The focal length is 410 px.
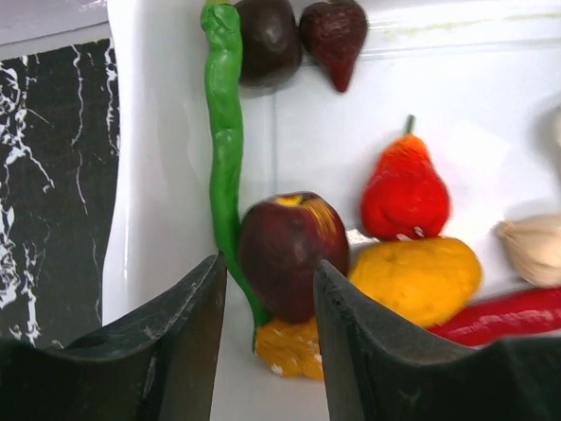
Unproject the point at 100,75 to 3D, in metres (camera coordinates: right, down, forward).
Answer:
(-0.152, -0.115, 0.344)

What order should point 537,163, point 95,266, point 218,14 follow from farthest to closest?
point 95,266 > point 537,163 > point 218,14

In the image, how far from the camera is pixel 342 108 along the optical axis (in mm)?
317

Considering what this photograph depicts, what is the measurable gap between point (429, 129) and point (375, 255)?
11.6cm

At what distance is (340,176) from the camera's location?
31.3cm

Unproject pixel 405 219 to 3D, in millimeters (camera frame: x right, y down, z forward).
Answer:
(77, 6, 255)

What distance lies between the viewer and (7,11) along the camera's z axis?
33.5 cm

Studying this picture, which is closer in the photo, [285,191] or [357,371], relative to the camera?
[357,371]

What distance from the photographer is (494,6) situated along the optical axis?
0.306m

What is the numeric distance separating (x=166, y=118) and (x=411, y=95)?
192mm

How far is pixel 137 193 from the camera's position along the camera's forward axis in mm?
182

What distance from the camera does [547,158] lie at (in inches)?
11.65

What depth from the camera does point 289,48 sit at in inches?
10.97

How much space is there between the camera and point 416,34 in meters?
0.314

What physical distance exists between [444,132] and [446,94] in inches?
1.16

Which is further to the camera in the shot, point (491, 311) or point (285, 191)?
point (285, 191)

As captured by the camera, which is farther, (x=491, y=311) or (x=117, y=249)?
(x=491, y=311)

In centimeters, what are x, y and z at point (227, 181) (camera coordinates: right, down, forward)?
(-3.4, -1.9, 26.2)

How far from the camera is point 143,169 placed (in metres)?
0.186

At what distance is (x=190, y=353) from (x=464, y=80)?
0.980 ft

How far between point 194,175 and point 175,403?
0.601ft

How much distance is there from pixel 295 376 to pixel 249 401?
0.036m

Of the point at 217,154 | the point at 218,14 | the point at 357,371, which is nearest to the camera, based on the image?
the point at 357,371
